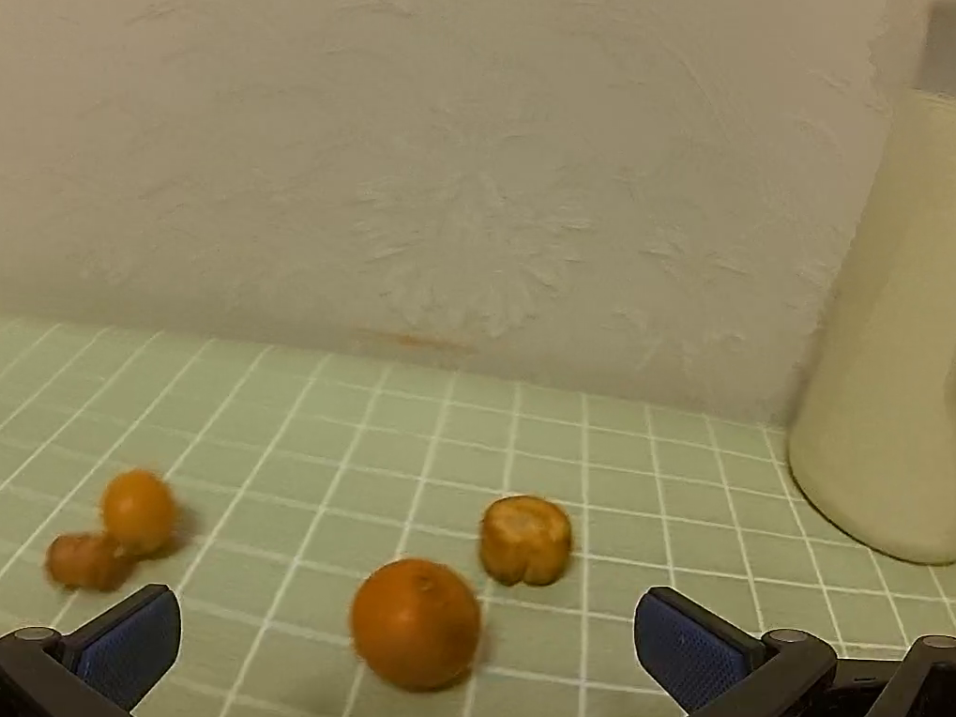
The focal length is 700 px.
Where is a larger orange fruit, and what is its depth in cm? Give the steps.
Pixel: (417, 619)
Edge pixels: (415, 558), (415, 689)
Apparent size = 689 − 558 = 131 px
Actual size ≈ 4.3 cm
Depth = focal length × actual size / apparent size = 700 × 4.3 / 131 = 23.0 cm
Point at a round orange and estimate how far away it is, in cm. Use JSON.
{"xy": [135, 501], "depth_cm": 25.8}
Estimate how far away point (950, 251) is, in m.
0.226
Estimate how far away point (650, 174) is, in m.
0.362
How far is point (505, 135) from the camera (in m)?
0.369
